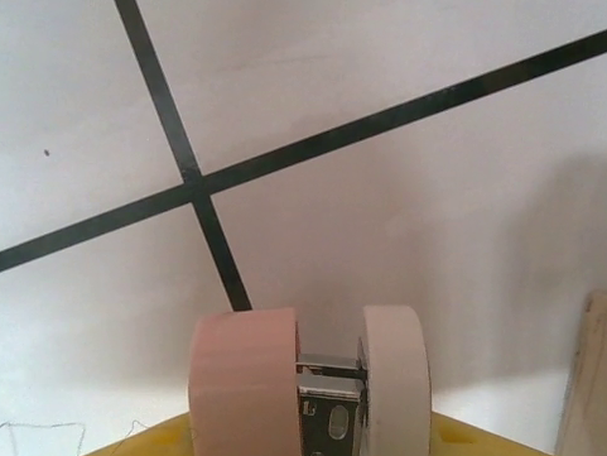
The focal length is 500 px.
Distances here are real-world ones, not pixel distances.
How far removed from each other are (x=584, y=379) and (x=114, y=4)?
4.61 inches

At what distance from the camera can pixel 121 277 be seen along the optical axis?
102mm

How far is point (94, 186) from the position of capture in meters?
0.100

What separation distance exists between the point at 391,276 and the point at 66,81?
0.244ft

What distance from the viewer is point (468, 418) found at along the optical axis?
10.3cm

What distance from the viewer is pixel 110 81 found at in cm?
9.8

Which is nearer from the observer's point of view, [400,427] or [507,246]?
[400,427]

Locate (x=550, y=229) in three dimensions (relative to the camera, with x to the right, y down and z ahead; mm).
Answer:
(49, 0, 98)

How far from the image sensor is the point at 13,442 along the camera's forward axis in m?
0.107

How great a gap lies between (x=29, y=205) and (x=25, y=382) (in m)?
0.038

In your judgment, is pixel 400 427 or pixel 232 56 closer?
pixel 400 427

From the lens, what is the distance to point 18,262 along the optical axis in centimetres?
10.2

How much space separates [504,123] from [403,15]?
2.8 cm

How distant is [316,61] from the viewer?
9.6cm

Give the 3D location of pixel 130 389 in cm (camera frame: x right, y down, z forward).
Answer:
(-3.7, 3.5, 10.5)

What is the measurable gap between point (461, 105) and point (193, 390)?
7.0 centimetres

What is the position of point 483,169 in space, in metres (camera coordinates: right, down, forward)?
(0.035, -0.011, 0.097)

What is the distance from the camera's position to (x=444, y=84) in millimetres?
96

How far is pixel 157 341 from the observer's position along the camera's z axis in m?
0.103
